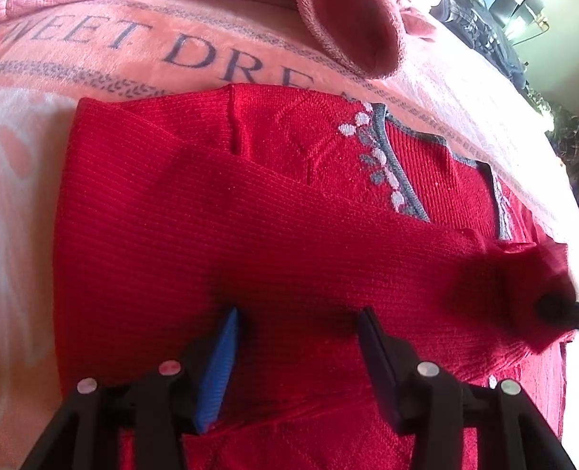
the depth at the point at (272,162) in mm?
150
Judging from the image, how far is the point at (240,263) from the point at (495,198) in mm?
260
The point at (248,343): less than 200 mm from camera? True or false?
True
